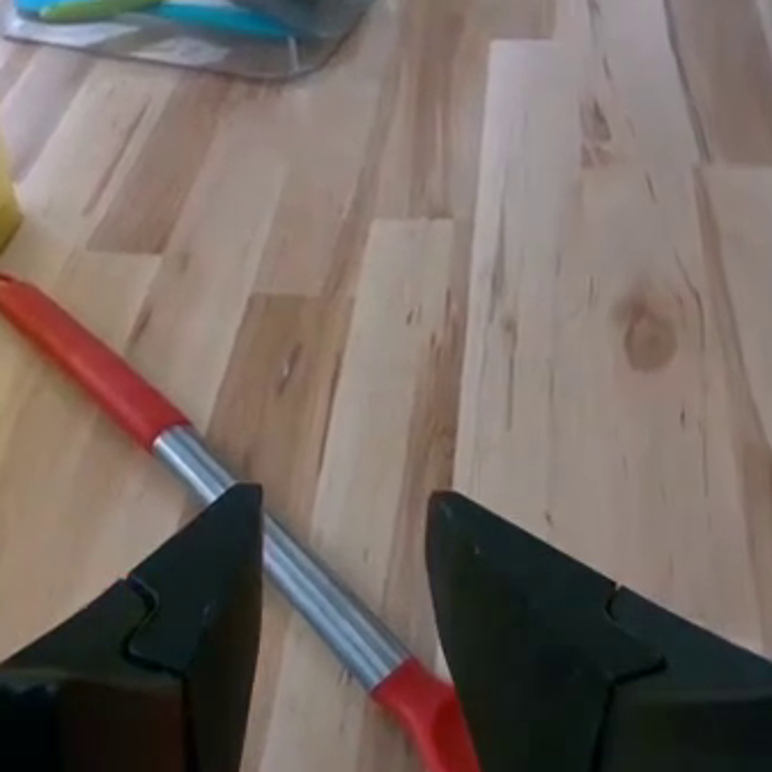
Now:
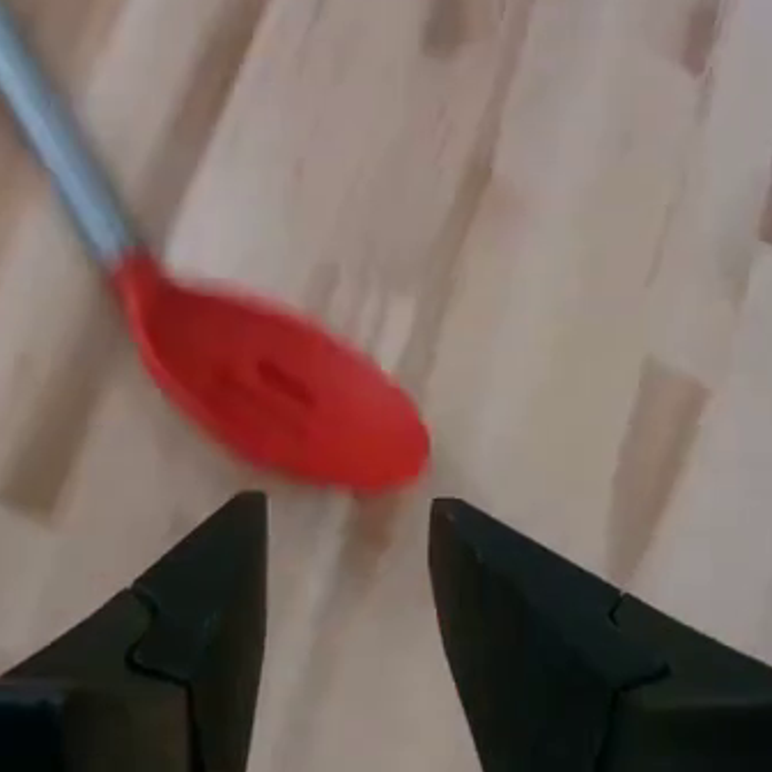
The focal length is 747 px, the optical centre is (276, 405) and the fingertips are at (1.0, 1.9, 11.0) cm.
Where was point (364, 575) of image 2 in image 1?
out of view
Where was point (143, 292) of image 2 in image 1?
[421, 705]
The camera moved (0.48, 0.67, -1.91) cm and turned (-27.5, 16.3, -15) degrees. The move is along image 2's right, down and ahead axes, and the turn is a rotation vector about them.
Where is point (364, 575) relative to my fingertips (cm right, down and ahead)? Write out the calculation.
Match in image 1: out of view, so can't triangulate
Depth ≈ 25.1 cm
Right of the camera = (x − centre x) × depth / focal length = (364 − 276) × 25.1 / 747 = 3.0 cm
Down from the camera = (y − centre y) × depth / focal length = (575 − 405) × 25.1 / 747 = 5.7 cm
From the fingertips = (right, down, depth) − fingertips = (3.0, 5.7, 25.1) − (1.0, 1.9, 11.0) = (2.0, 3.8, 14.1) cm
Is that point where the fingertips would close? no
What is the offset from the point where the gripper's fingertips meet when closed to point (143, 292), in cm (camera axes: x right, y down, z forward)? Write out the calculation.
Match in image 1: (421, 705)
Lens distortion: too large to triangulate
Depth ≈ 22.3 cm
Right of the camera = (x − centre x) × depth / focal length = (143 − 276) × 22.3 / 747 = -4.0 cm
Down from the camera = (y − centre y) × depth / focal length = (292 − 405) × 22.3 / 747 = -3.4 cm
From the fingertips = (right, down, depth) − fingertips = (-4.0, -3.4, 22.3) − (1.0, 1.9, 11.0) = (-5.0, -5.3, 11.3) cm
Is that point where the fingertips would close? no
